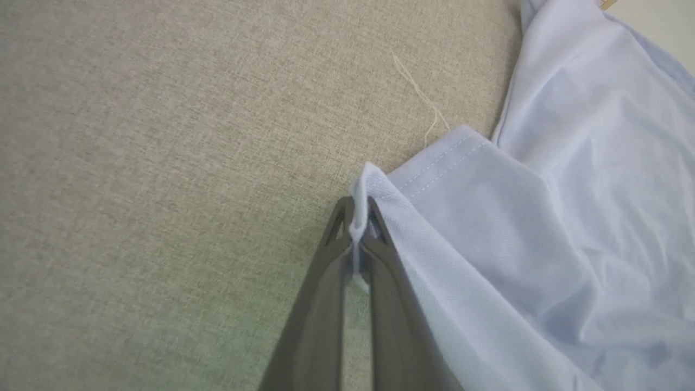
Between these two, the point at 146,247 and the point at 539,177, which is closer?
the point at 146,247

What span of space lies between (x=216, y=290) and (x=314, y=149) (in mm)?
78

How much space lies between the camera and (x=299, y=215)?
4.95 inches

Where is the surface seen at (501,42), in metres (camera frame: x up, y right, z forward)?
(0.112, 0.121, 0.202)

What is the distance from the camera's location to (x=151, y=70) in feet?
0.413

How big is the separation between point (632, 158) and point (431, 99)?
0.161 metres

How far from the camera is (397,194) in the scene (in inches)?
4.57

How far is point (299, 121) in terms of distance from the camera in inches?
5.40

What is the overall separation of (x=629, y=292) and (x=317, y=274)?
0.196m

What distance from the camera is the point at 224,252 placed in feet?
0.376

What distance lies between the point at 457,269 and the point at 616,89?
0.209 m

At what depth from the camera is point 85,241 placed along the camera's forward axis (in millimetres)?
104

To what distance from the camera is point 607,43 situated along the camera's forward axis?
21.1 cm

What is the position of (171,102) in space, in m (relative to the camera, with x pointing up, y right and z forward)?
(0.039, -0.082, 0.124)

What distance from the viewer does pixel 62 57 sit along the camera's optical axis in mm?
119

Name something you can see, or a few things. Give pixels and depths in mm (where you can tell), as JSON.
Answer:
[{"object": "garment", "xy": [543, 217], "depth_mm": 133}, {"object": "loose pale thread", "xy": [421, 95]}]

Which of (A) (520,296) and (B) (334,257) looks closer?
(B) (334,257)

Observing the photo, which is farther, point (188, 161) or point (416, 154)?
point (416, 154)
